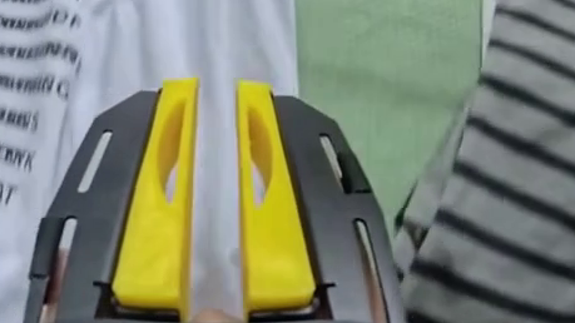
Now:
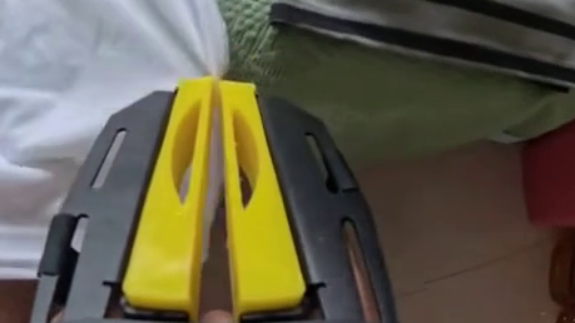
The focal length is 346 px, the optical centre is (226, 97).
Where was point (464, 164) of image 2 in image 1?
hidden
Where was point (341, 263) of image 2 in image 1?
on the gripper
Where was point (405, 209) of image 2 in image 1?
out of view
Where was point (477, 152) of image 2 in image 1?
hidden
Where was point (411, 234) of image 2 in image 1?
out of view
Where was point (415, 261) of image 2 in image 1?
out of view
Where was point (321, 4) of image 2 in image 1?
out of view
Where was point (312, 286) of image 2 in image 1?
on the gripper
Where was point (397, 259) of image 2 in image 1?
out of view
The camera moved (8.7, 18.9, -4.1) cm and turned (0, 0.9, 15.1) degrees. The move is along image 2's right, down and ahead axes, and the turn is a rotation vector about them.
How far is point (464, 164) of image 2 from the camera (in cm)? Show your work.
Same point in image 1: hidden, so can't triangulate
Depth by eye ≈ 63.1 cm
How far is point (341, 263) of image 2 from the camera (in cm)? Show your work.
Same point in image 1: it moves with the camera, so can't triangulate
Depth by eye ≈ 6.3 cm
